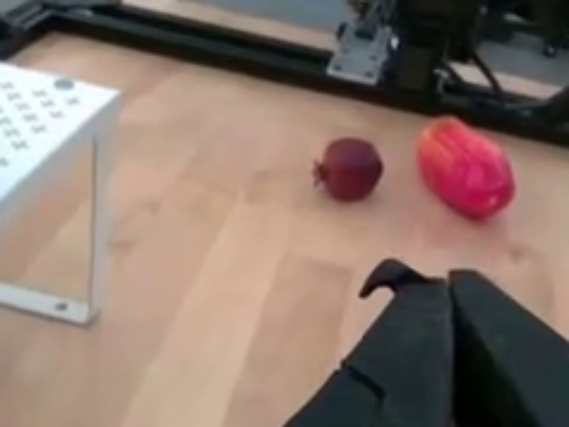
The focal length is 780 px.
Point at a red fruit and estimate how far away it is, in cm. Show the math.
Location: (349, 169)
Endpoints: (331, 195), (369, 142)
Size in the image = sqrt((369 - 331)**2 + (195 - 142)**2) = 65 px
Physical size ~ 4.9 cm
Depth = focal length * physical size / size in the image = 780 * 4.9 / 65 = 58.8 cm
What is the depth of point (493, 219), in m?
0.62
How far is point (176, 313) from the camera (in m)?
0.45
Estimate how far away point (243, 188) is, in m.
0.59
